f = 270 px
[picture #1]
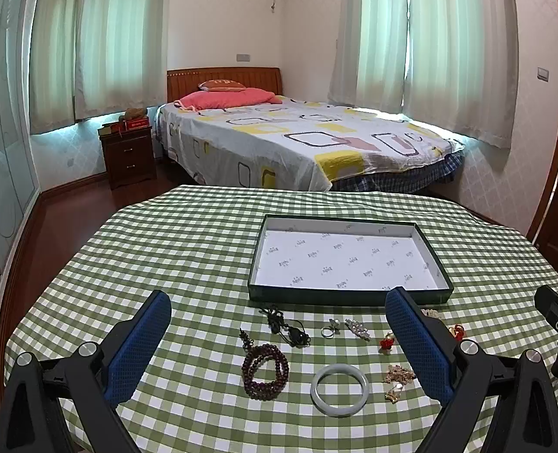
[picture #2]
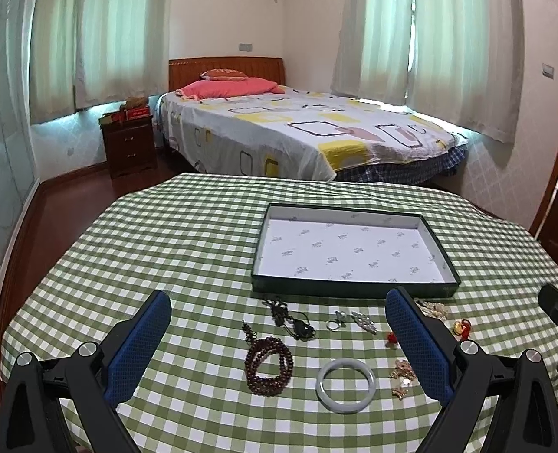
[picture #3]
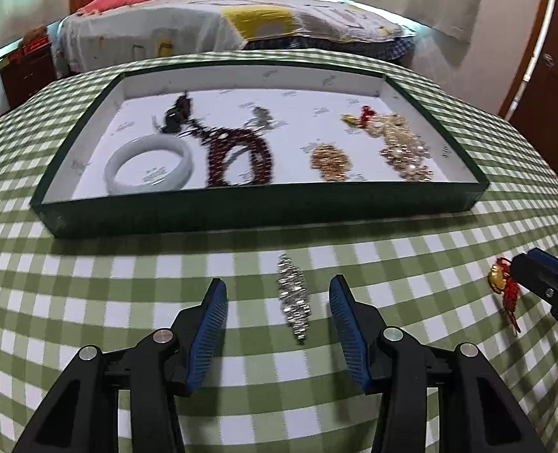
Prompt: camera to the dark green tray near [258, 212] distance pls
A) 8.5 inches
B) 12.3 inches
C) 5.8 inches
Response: C)

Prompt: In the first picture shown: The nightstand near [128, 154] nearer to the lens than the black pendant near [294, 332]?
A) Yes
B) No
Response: B)

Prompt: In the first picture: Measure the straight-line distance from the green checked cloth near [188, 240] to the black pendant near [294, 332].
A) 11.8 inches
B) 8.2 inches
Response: A)

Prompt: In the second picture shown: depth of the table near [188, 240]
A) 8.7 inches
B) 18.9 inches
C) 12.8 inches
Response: B)

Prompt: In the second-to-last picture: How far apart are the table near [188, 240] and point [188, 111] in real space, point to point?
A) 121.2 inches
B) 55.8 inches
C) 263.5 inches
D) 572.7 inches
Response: B)

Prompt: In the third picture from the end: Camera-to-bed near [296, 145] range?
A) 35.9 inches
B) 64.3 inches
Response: A)

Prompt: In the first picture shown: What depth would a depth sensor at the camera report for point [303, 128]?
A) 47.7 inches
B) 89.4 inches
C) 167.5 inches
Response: A)

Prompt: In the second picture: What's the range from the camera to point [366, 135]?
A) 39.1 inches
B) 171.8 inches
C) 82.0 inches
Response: A)

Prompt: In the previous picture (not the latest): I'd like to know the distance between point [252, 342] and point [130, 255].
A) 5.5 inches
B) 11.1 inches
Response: B)

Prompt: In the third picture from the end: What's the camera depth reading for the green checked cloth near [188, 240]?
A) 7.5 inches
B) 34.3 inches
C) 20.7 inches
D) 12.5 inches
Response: C)

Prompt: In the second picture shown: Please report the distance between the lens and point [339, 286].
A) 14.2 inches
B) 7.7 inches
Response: A)

